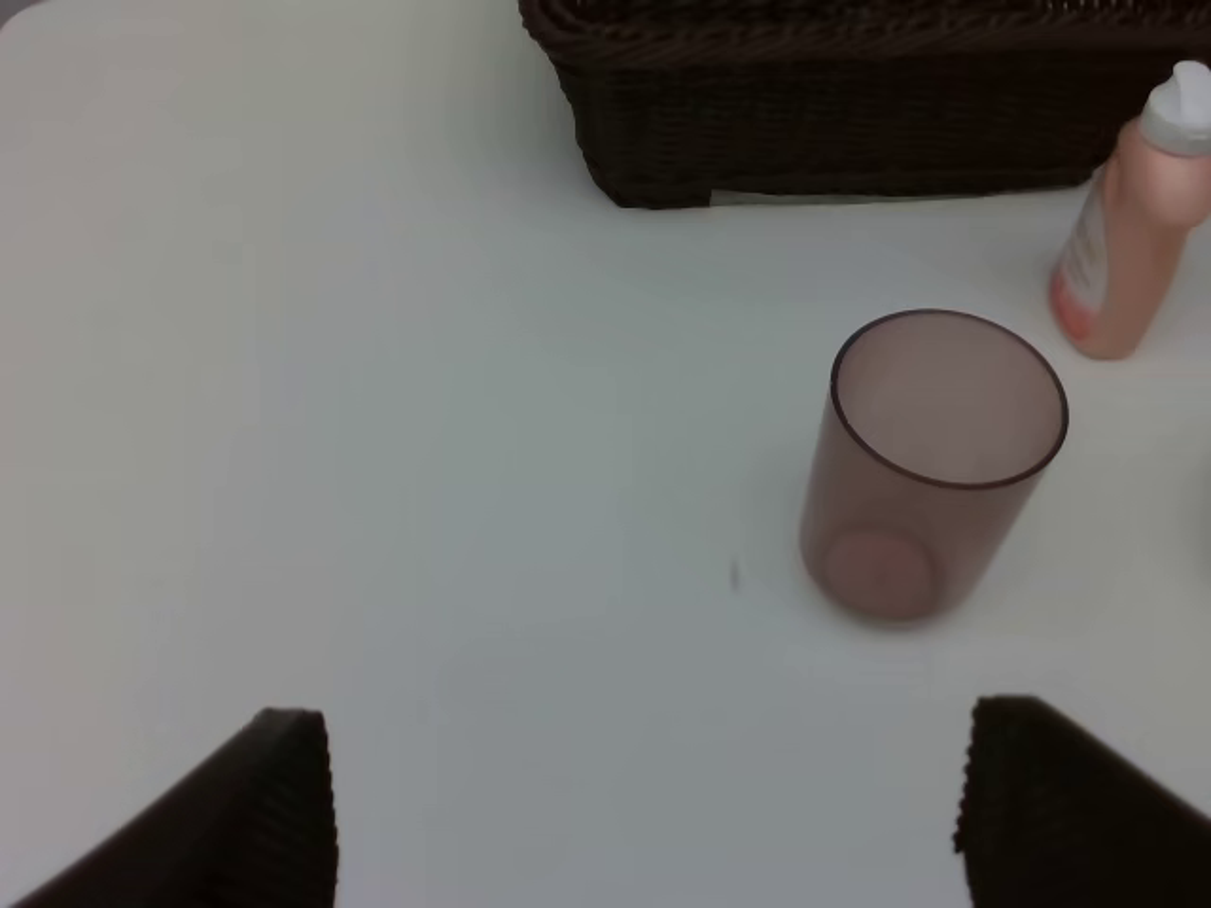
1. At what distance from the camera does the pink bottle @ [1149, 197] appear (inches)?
roughly 16.5 inches
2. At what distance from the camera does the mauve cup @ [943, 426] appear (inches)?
roughly 14.8 inches
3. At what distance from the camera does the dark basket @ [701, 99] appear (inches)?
roughly 18.5 inches
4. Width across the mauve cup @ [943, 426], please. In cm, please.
roughly 6.3 centimeters
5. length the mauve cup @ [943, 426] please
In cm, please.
roughly 10.3 centimeters
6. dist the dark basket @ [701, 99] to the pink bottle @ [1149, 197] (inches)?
roughly 6.8 inches
